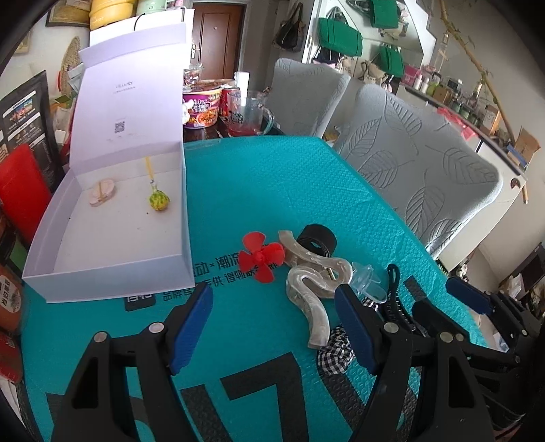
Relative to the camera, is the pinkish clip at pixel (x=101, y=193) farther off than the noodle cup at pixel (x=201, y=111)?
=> No.
